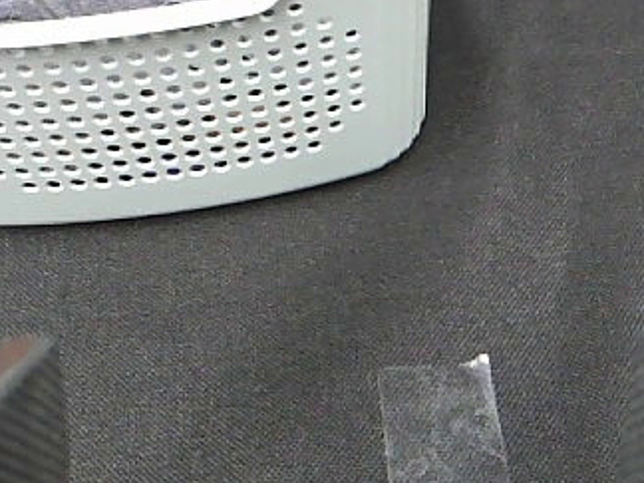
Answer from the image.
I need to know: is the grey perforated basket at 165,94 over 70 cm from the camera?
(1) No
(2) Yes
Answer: 1
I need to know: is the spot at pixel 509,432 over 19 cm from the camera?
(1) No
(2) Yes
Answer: 2
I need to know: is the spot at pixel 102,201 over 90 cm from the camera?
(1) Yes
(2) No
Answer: 2
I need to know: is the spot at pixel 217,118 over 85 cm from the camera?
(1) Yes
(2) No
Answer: 2
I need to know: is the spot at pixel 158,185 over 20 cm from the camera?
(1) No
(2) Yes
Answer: 2
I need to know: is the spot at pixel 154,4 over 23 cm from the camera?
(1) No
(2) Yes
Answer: 2
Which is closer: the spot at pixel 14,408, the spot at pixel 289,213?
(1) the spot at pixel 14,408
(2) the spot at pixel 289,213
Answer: 1
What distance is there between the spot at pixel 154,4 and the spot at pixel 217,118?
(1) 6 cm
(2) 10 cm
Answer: 1
